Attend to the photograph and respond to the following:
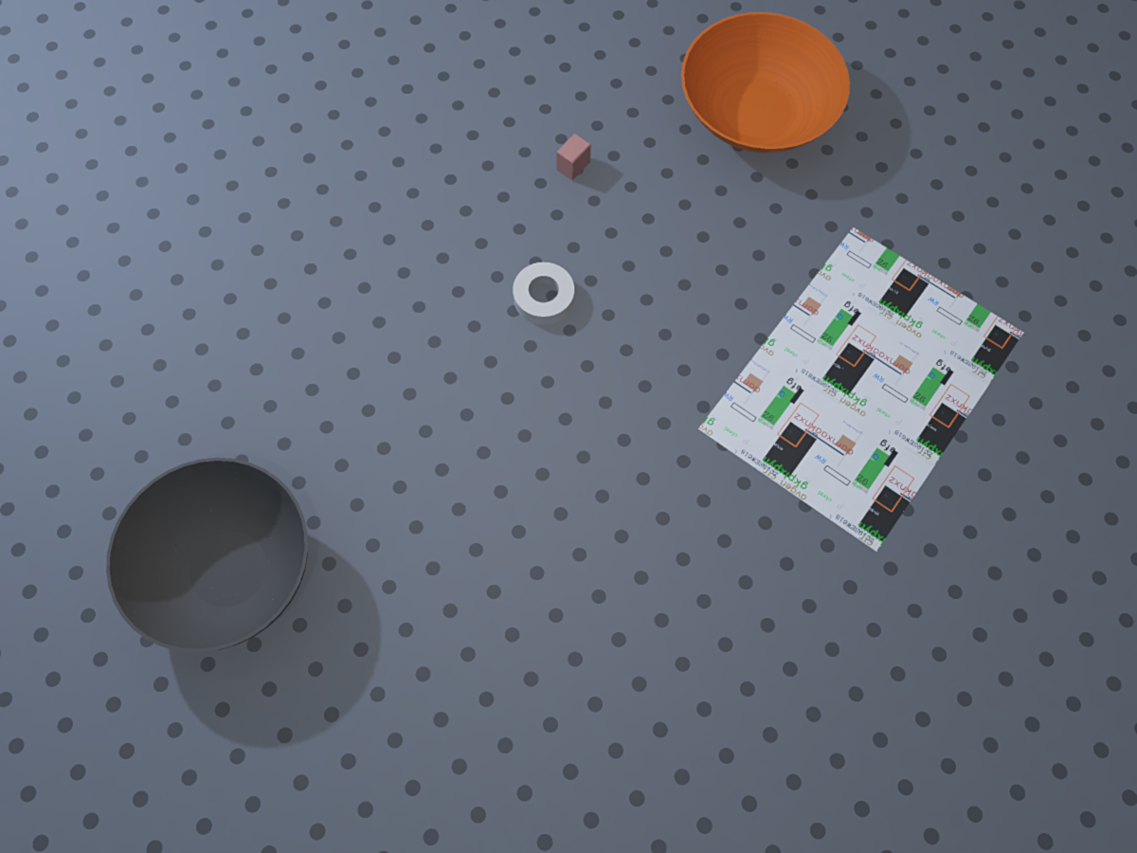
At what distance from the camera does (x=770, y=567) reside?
103.1cm

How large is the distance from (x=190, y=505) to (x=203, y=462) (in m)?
0.055

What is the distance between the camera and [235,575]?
40.15 inches

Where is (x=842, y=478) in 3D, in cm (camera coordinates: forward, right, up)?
(106.4, 27.2, -5.1)

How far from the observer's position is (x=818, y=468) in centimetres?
106.8

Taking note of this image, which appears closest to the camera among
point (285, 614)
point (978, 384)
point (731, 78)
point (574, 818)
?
point (574, 818)

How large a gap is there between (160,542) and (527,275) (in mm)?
449

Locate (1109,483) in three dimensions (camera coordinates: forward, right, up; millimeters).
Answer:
(1065, 537, -57)

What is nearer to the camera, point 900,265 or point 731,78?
point 900,265

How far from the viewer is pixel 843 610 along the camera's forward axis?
101.6cm

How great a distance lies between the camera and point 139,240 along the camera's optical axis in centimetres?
115.7

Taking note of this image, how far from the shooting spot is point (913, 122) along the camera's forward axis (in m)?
1.221

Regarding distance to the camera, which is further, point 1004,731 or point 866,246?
point 866,246

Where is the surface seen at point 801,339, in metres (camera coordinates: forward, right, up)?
(1.120, 0.243, 0.091)

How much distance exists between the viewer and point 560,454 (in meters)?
1.071

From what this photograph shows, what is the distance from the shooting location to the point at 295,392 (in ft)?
3.588

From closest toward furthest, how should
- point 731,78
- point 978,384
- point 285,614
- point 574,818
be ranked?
point 574,818 < point 285,614 < point 978,384 < point 731,78

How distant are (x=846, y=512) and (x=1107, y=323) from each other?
36.1cm

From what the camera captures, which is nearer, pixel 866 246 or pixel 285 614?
pixel 285 614

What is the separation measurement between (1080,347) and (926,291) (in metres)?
0.167

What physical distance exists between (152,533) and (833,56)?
2.870ft

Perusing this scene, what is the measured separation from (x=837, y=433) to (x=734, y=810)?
1.244ft

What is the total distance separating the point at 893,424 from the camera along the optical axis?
1.086 metres
